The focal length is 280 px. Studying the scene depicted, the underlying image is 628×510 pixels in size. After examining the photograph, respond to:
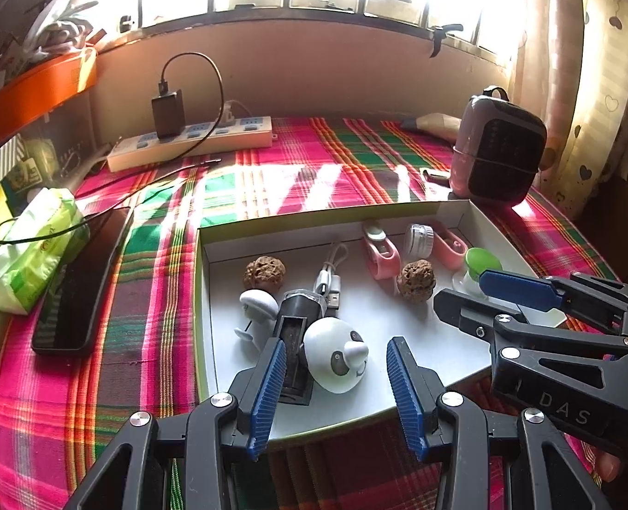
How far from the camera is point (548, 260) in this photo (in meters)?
0.245

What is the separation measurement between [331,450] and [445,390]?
3.29 inches

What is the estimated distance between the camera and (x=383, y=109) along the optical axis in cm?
52.7

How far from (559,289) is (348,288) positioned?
0.143 metres

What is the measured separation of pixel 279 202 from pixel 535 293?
231 mm

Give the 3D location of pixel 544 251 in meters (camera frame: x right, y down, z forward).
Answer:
(0.271, -0.009, 0.256)

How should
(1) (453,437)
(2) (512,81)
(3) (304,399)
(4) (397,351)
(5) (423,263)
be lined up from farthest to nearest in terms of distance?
(2) (512,81) → (5) (423,263) → (3) (304,399) → (4) (397,351) → (1) (453,437)

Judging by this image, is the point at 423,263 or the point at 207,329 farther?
the point at 423,263

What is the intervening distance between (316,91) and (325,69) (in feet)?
0.161

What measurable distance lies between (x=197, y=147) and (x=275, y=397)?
35.9 cm

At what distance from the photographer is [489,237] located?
8.74 inches

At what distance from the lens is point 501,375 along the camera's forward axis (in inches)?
2.98

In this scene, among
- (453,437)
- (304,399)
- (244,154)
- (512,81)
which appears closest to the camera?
(453,437)

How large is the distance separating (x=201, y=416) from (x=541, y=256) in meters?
0.347

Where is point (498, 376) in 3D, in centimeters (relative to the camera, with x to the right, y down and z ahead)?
(6.4, 4.2, 7.7)

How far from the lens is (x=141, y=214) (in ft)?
0.848

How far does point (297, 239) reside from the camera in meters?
0.220

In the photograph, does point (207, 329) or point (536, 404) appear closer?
point (536, 404)

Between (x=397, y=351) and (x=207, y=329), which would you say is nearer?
(x=397, y=351)

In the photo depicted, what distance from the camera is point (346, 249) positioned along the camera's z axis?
0.727 feet

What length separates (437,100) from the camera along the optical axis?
52.3 centimetres

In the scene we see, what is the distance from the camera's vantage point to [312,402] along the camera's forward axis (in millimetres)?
142

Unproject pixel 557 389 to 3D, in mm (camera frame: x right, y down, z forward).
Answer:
(74, 40, 55)
